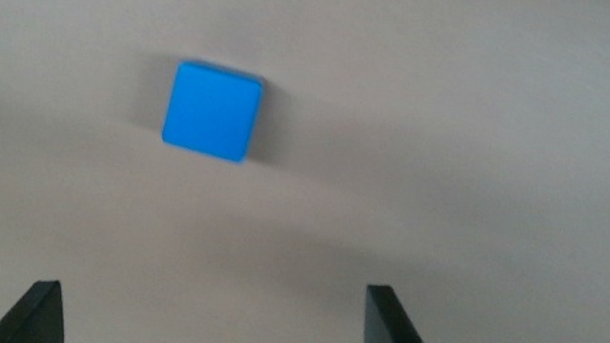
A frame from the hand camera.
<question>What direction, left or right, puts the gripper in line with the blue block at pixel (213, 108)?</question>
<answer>left</answer>
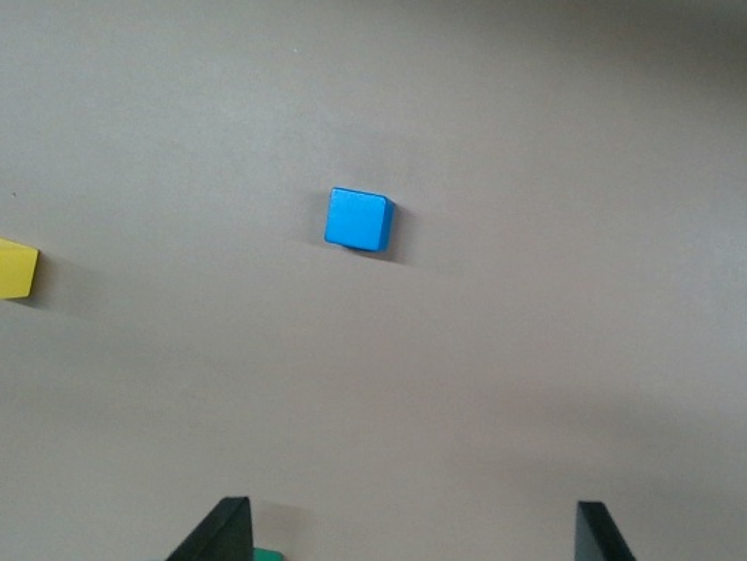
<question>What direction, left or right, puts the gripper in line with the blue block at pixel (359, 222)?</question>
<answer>left</answer>
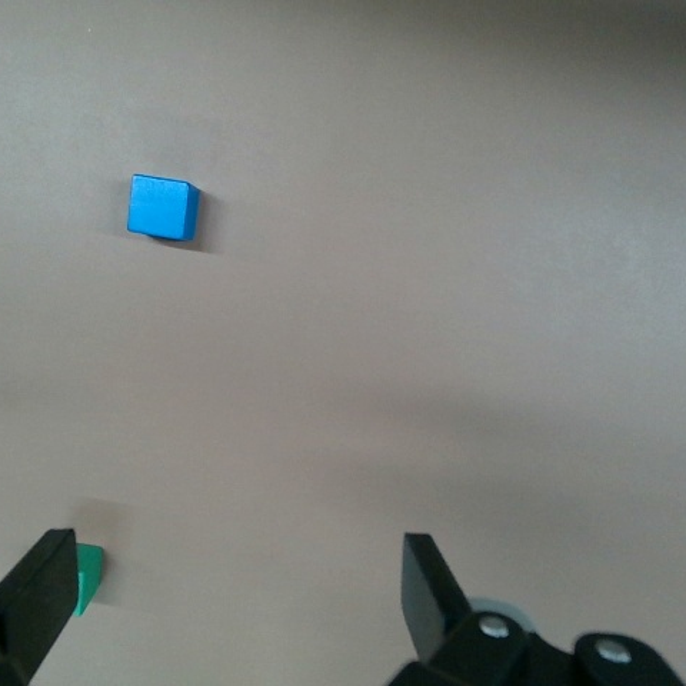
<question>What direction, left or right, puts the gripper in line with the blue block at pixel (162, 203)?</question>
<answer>left</answer>
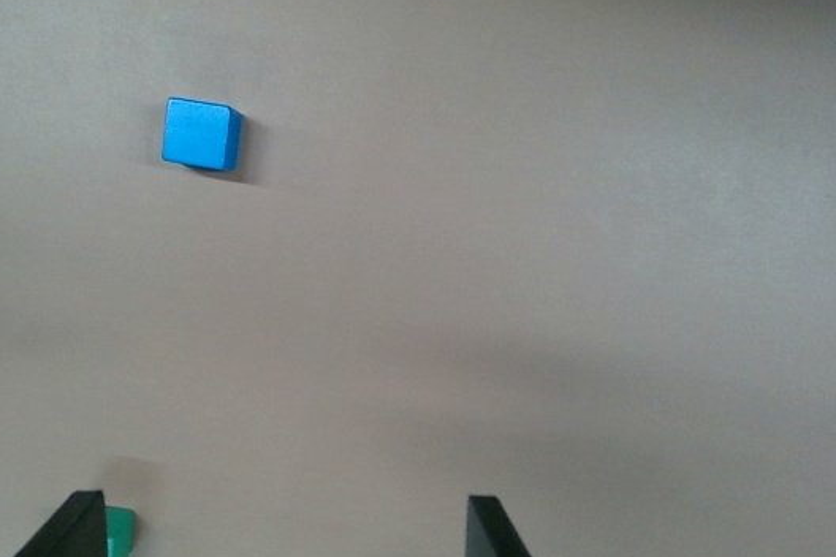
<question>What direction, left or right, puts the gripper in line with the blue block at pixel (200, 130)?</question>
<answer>left</answer>
